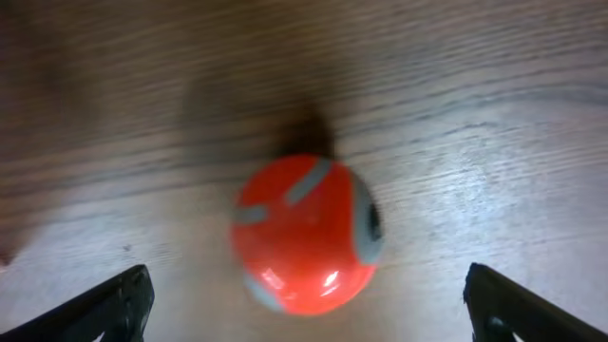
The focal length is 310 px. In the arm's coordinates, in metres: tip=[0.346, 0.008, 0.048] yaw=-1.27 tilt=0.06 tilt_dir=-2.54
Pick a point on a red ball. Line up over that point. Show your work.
Red ball: pixel (307, 236)
Spot straight below the gripper: (300, 283)
Offset right in the picture ≈ 0.002 m
Offset up in the picture ≈ 0.014 m
Picture right, in the arm's axes = (cos(yaw), sin(yaw)) = (cos(-1.27), sin(-1.27)) = (0.296, -0.955)
Picture up, in the arm's axes = (-sin(yaw), cos(yaw)) = (0.955, 0.296)
Move = offset right × picture right + offset up × picture up = 0.002 × (0.296, -0.955) + 0.014 × (0.955, 0.296) = (0.014, 0.002) m
Goal = tip + move = (0.346, 0.008) + (0.014, 0.002) = (0.360, 0.010) m
Distance to move = √(0.014² + 0.002²) = 0.014 m
Lined up before moving (within 0.02 m)? 0.014 < 0.02, so yes
